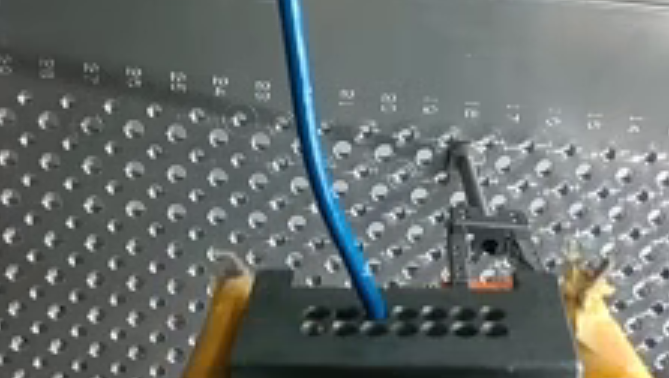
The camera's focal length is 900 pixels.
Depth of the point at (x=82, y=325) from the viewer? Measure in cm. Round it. 51
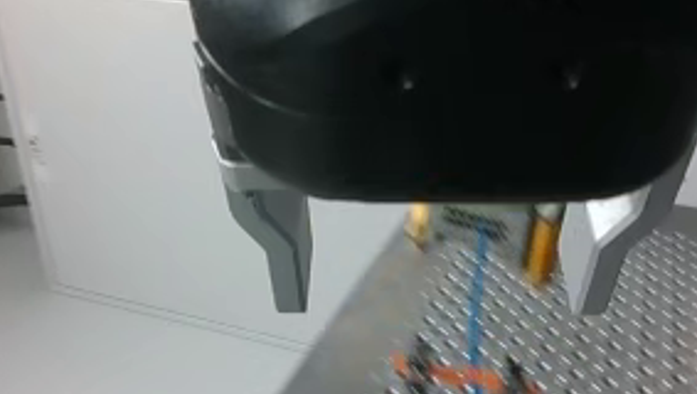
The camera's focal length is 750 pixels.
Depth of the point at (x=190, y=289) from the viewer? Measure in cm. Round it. 158
